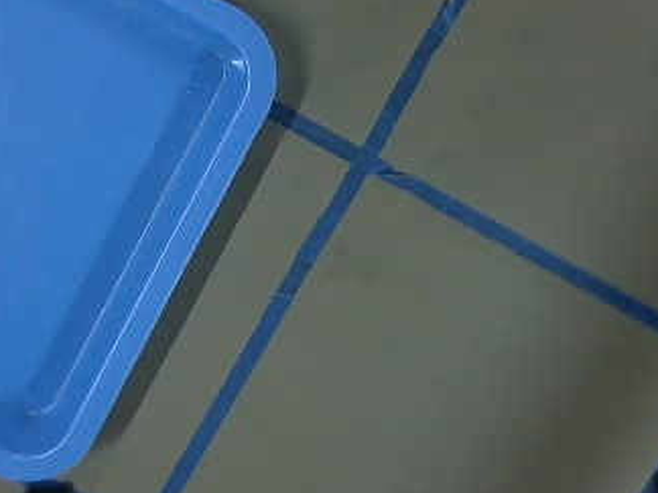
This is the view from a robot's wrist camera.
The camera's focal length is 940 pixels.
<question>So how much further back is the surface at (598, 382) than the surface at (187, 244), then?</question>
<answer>0.072 m</answer>
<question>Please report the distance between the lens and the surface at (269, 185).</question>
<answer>0.489 m</answer>
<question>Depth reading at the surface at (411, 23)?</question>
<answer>0.475 m</answer>
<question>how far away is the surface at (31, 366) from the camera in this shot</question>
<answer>0.500 m</answer>
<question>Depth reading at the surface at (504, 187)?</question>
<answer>0.502 m</answer>
